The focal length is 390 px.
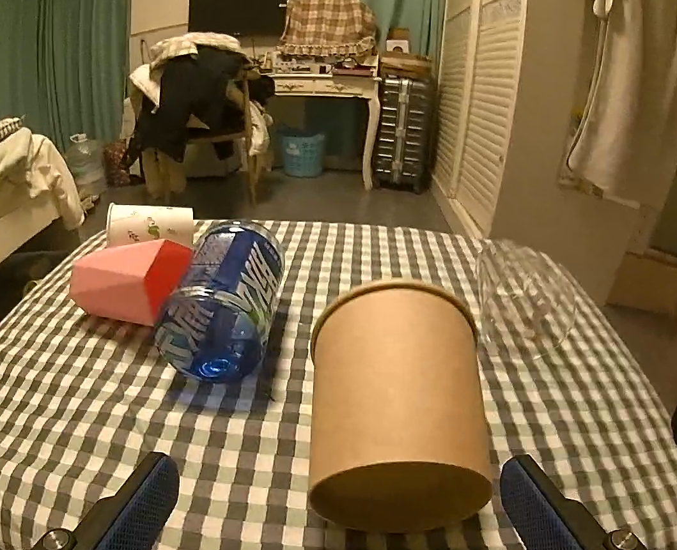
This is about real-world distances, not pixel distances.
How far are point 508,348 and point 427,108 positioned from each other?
2199 mm

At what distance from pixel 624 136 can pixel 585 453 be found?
1.282m

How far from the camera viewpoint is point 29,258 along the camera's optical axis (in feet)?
4.525

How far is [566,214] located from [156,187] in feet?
6.293

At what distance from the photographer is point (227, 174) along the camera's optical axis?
2.446 meters

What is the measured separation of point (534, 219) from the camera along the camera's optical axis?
4.128 feet

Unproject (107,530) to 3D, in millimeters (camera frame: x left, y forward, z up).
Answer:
(49, 59, -51)

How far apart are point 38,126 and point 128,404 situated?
378.0 centimetres

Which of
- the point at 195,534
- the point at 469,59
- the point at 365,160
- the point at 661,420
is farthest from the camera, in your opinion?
the point at 365,160

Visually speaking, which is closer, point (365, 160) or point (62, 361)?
point (62, 361)

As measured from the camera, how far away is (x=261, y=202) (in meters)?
2.111

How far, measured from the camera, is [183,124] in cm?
148.2

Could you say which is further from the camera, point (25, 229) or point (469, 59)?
point (469, 59)

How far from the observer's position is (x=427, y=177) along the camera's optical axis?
2.479 meters

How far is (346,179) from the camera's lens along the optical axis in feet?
8.532

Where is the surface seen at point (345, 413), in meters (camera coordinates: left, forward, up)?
(-0.003, 0.135, -0.049)

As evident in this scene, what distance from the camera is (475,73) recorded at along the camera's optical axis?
1671mm

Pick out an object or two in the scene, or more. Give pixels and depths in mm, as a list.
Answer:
- blue bottle [225,305]: 202 mm
- brown paper cup [396,400]: 130 mm
